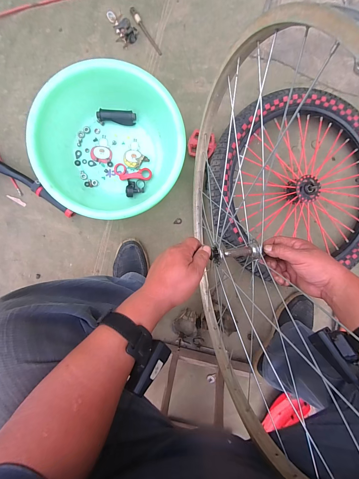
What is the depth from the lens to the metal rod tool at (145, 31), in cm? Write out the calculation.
Edges: (130, 7), (159, 55)
Physical size parallel to the image plane ≈ 15.4 cm
Size in pixels = √((159 − 130)² + (55 − 7)²) = 56 px
Focal length ≈ 240 px
Distance = focal length × physical size / size in pixels = 240 × 15.4 / 56 = 66.0 cm
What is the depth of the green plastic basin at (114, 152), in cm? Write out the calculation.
Edges: (105, 58), (105, 220)
Physical size parallel to the image plane ≈ 41.5 cm
Size in pixels = 220 − 58 = 162 px
Distance = focal length × physical size / size in pixels = 240 × 41.5 / 162 = 61.5 cm
